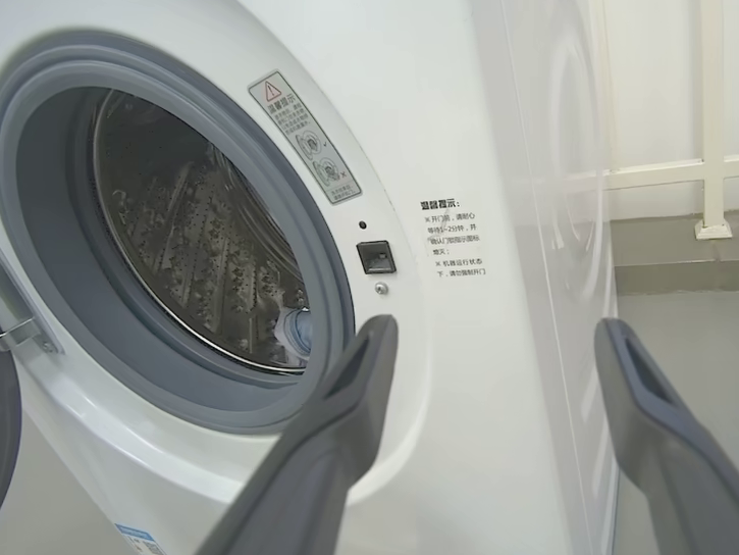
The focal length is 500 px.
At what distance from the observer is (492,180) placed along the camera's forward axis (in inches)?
9.55

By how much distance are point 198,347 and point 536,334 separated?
39.1cm

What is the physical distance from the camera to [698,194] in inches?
36.79

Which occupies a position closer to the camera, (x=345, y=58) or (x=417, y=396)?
(x=345, y=58)

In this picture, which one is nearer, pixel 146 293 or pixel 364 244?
pixel 364 244

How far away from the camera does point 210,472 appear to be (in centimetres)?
54.5

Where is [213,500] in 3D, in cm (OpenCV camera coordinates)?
(-14.7, 21.7, 53.9)

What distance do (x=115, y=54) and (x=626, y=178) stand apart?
2.843 feet

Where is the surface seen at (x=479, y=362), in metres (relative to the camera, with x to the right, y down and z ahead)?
(0.066, 0.053, 0.301)

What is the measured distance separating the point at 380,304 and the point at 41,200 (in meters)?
0.323

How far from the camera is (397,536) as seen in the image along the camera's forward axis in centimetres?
43.2

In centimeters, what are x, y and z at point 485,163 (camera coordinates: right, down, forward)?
(5.6, -5.6, 24.0)

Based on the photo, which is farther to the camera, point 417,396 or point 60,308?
point 60,308

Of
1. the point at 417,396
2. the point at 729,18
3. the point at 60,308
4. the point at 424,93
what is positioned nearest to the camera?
the point at 424,93

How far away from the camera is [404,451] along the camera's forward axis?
1.241 feet

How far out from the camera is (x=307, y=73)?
0.276 m

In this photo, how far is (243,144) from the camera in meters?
0.325

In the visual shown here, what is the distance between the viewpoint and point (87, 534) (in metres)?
0.915

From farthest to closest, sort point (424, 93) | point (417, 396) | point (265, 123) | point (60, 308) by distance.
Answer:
point (60, 308)
point (417, 396)
point (265, 123)
point (424, 93)

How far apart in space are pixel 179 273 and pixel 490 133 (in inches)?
19.17

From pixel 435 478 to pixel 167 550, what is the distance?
43.9cm

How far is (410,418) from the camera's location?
367 millimetres

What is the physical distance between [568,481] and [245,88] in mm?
333
